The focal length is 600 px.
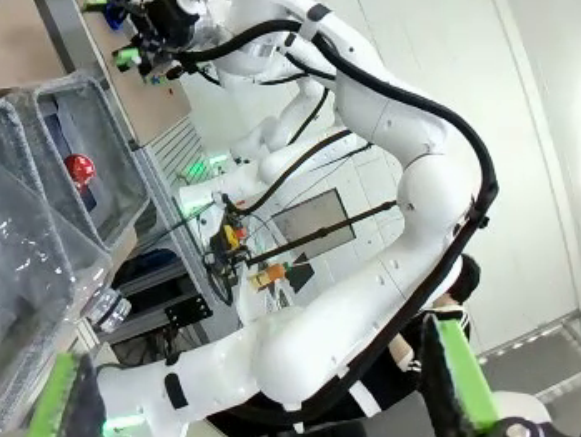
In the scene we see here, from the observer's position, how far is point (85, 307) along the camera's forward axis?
575 mm

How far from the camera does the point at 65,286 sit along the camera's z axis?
58.5 cm

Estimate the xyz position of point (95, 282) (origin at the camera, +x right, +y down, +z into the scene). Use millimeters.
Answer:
(-193, 65, 580)

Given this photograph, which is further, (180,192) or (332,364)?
(180,192)

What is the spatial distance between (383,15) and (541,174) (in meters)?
1.376

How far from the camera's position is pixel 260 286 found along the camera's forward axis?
2.388 m

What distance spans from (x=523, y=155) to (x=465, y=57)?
0.701 metres

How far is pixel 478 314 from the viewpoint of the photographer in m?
3.861

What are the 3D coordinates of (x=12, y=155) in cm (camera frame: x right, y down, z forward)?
(-27.2, -6.0, 54.7)

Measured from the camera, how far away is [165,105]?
2408 millimetres

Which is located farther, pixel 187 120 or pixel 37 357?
pixel 187 120

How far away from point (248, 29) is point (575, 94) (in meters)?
2.571

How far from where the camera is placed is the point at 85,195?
894 millimetres

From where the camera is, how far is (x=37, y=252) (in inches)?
22.69

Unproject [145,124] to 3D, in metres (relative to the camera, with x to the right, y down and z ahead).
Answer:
(-0.497, -0.324, 2.024)

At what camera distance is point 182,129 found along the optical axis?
8.307 ft

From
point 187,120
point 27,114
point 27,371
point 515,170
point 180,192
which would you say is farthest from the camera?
point 515,170

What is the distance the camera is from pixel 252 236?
277.5 cm

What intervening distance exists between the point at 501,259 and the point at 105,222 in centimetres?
330.6

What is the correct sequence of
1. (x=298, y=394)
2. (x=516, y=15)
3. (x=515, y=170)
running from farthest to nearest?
(x=515, y=170)
(x=516, y=15)
(x=298, y=394)

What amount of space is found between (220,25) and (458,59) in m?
2.781

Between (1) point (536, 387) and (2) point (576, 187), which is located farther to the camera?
(1) point (536, 387)

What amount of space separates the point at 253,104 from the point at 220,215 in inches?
45.38
